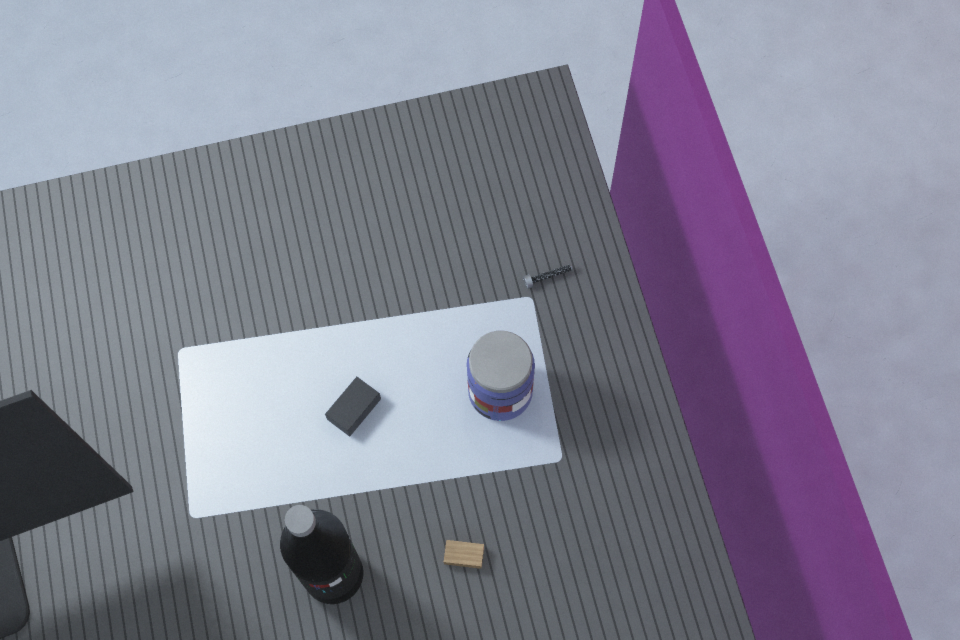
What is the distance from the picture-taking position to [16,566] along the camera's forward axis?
160.3cm

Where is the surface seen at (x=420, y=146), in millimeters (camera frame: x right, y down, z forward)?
(-85, -249, 1832)

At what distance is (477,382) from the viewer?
1.58 metres

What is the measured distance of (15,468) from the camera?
4.369ft

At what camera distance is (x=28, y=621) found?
1587 millimetres

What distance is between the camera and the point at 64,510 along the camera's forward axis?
58.94 inches

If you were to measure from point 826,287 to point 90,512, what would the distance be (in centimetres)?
168.7

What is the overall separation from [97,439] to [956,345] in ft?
5.95

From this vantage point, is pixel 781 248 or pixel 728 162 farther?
pixel 781 248

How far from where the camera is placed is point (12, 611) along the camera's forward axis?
5.189 feet

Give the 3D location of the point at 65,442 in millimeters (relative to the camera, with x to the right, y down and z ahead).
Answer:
(-428, 127, 1320)

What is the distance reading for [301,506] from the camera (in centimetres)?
133.0

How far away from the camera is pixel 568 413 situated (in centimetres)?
168.0

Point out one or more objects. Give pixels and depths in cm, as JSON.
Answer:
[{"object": "block", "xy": [463, 554], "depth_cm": 159.6}, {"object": "jar", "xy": [500, 375], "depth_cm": 156.9}]

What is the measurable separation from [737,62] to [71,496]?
199.1cm

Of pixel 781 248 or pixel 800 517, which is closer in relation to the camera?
pixel 800 517

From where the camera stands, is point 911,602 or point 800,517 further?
point 911,602

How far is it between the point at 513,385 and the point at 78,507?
536 mm
